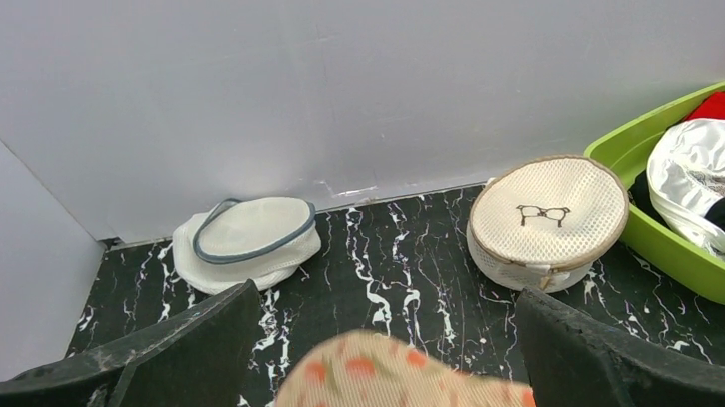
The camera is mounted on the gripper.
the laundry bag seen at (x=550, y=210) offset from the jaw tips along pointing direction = 24.9 cm
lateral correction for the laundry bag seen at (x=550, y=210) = right: 17.3 cm
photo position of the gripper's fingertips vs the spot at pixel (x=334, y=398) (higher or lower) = higher
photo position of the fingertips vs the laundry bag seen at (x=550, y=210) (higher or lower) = lower
